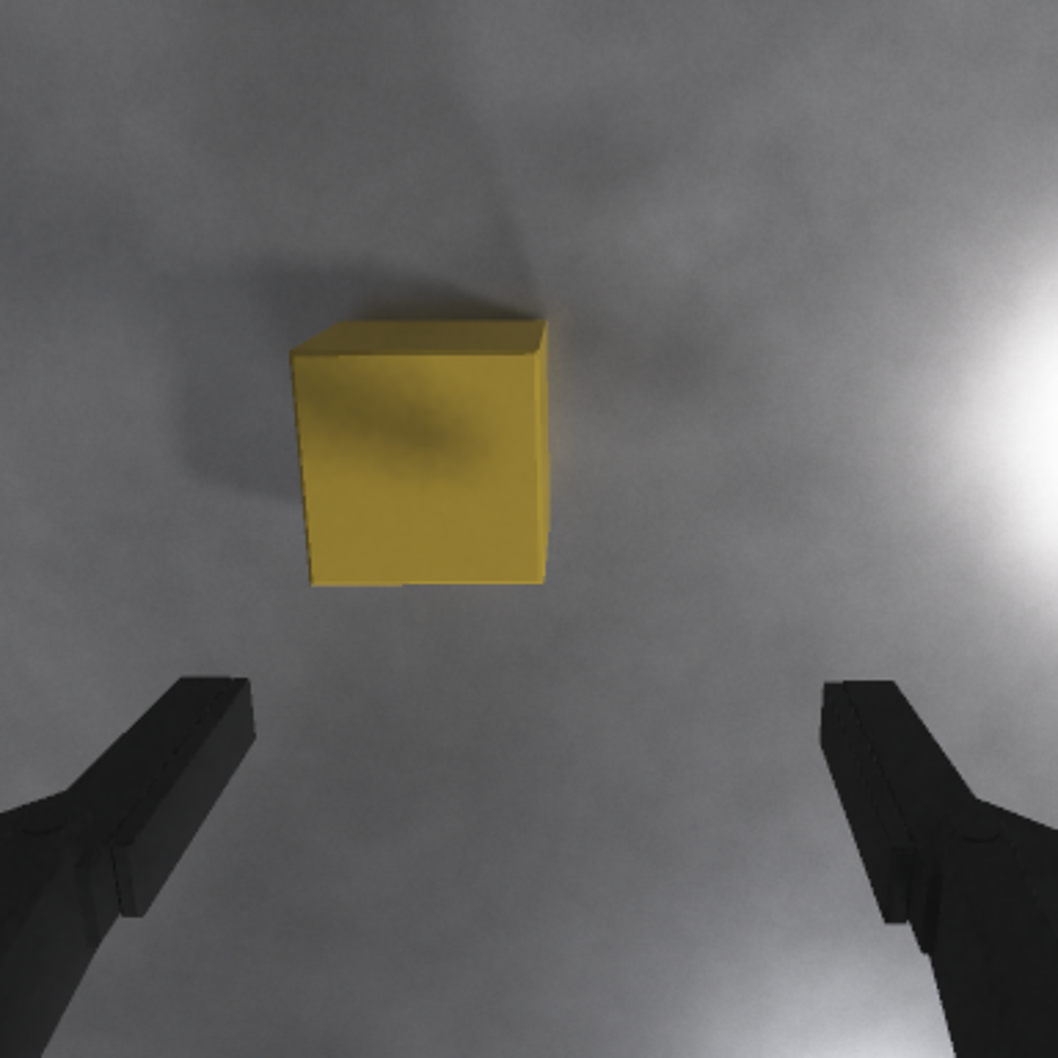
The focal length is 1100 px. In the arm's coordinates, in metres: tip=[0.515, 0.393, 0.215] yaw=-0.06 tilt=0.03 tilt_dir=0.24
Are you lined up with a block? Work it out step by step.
Block: pixel (425, 453)
Going straight down, the gripper lands at: (556, 478)
Offset right in the picture ~ -0.024 m
Offset up in the picture ~ 0.018 m
Picture right, in the arm's axes = (cos(yaw), sin(yaw)) = (cos(-0.06), sin(-0.06)) = (0.998, -0.060)
Picture up, in the arm's axes = (-sin(yaw), cos(yaw)) = (0.060, 0.998)
Move = offset right * picture right + offset up * picture up = -0.024 * (0.998, -0.060) + 0.018 * (0.060, 0.998) = (-0.023, 0.019) m
New position = tip + move = (0.515, 0.393) + (-0.023, 0.019) = (0.492, 0.412) m
Distance to move = sqrt((-0.023)**2 + 0.019**2) = 0.030 m
Lined up (within 0.02 m)? 0.030 >= 0.02, so no
